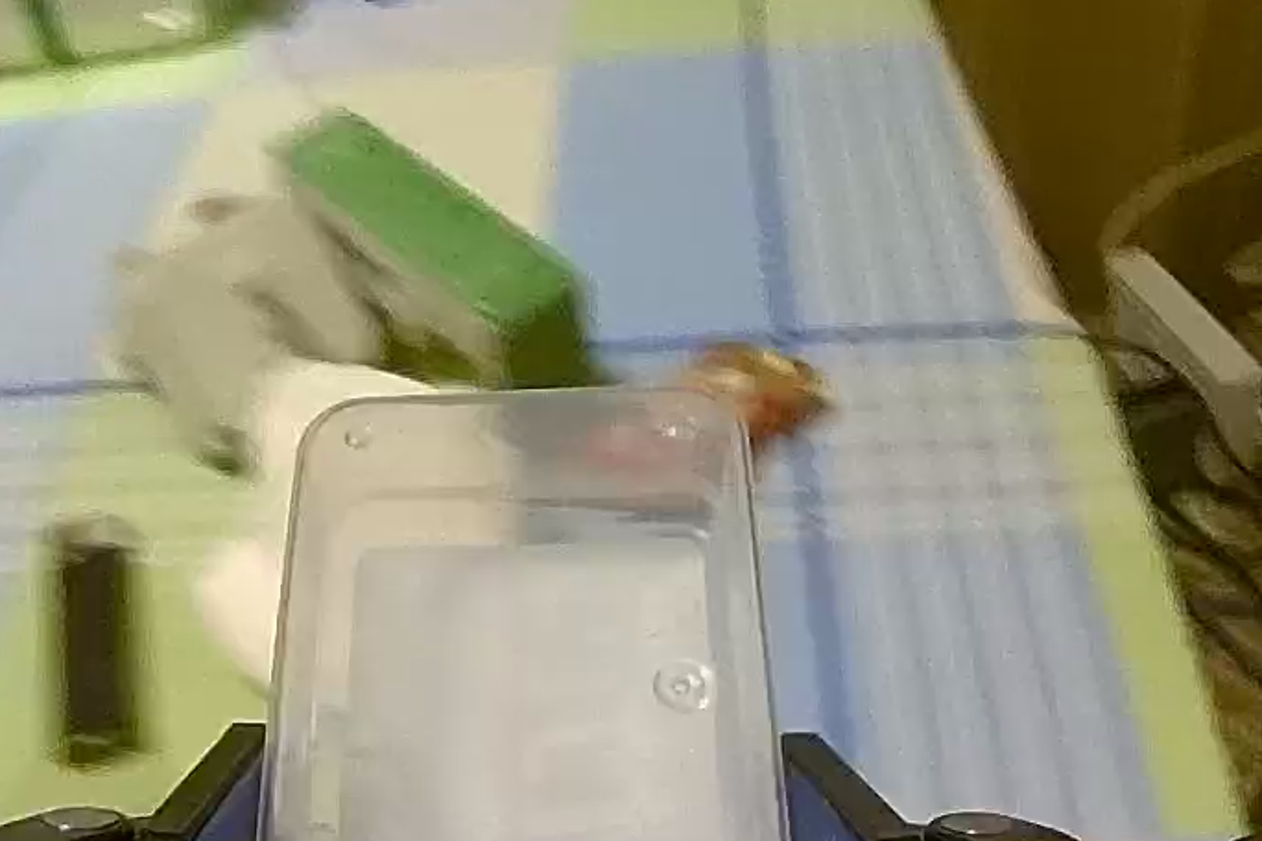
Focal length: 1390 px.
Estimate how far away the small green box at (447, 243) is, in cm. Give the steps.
Real size ≈ 4.5 cm
Edges: (391, 325), (479, 198)
Apparent size = √((479 - 391)² + (325 - 198)²) = 155 px
Distance from the camera = focal length × real size / apparent size = 1390 × 4.5 / 155 = 40.4 cm
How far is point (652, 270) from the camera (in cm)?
44.7
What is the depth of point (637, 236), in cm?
46.0
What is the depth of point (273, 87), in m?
0.564
